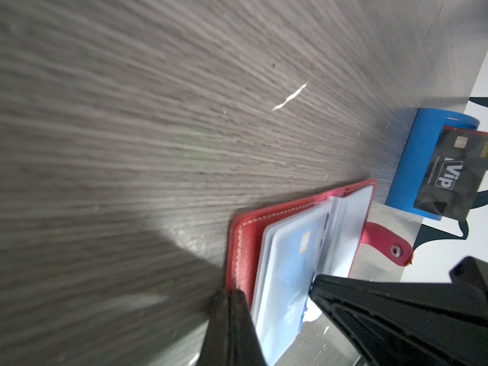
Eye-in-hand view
(1) is the small blue stand at <411, 171> right of the gripper?
[A] Yes [B] No
Solution: A
(2) hey, quick one: which side does the black VIP card at <451, 175> need to scoot toward to be centred horizontally in the picture?
[A] left [B] right
Solution: A
